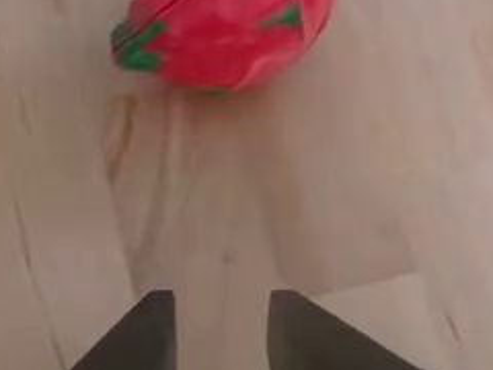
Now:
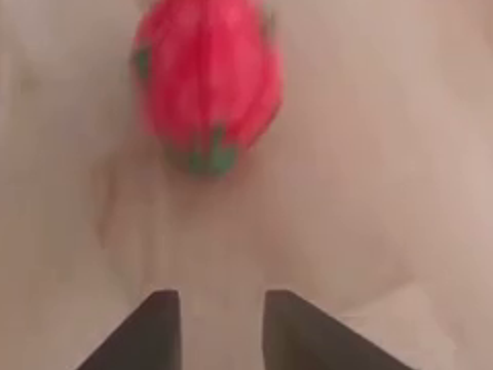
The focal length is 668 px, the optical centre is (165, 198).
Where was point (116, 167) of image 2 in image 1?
[137, 103]
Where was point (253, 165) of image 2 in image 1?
[276, 125]
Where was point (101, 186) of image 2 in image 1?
[119, 120]
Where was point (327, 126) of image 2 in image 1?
[356, 98]
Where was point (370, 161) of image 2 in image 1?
[393, 140]
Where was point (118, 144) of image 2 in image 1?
[142, 81]
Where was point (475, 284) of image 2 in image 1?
[475, 280]
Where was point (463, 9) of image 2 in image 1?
out of view
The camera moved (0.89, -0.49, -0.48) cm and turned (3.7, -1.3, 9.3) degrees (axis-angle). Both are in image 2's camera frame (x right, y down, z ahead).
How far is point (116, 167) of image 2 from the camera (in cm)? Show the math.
Same point in image 1: (137, 103)
Lens distortion: small
Corrected for the turn = (137, 103) rotated by (-3.7, 1.3, -9.3) degrees = (141, 151)
Parallax in x = 141 - 116 = 25 px
Pixels from centre = 141 - 165 = -24 px
Depth = (focal length × move right - pixels from centre × move ahead) / parallax = (668 × 0.89 - (-24) × (-0.48)) / 25 = (594.52 - 11.52) / 25 = 583 / 25 = 23.3 cm
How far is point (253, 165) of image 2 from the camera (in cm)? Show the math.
Same point in image 1: (276, 125)
Lens distortion: small
Corrected for the turn = (276, 125) rotated by (-3.7, 1.3, -9.3) degrees = (281, 150)
Parallax in x = 281 - 253 = 28 px
Pixels from centre = 281 - 165 = 116 px
Depth = (focal length × move right - pixels from centre × move ahead) / parallax = (668 × 0.89 - 116 × (-0.48)) / 28 = (594.52 - (-55.68)) / 28 = 650.2 / 28 = 23.2 cm
